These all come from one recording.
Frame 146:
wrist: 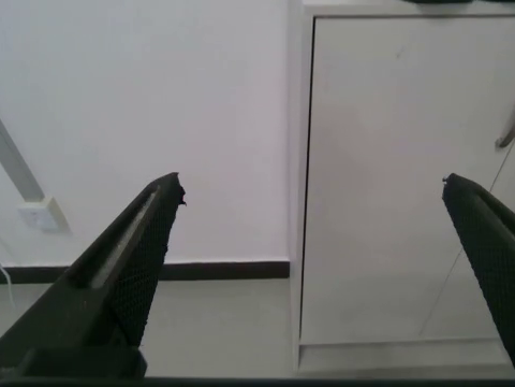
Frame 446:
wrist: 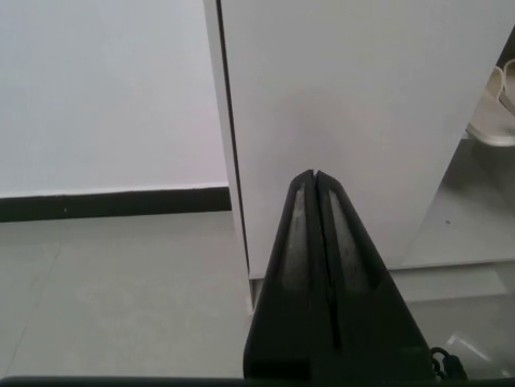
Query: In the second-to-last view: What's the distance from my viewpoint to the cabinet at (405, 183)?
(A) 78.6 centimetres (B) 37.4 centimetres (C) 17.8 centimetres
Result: B
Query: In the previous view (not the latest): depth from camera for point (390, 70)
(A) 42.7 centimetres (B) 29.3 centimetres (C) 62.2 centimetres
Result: B
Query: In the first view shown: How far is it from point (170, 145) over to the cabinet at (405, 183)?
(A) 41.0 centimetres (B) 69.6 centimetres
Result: A
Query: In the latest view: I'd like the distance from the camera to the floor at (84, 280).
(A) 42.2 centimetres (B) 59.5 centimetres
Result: B
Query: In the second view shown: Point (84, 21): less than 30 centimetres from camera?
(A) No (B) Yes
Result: A
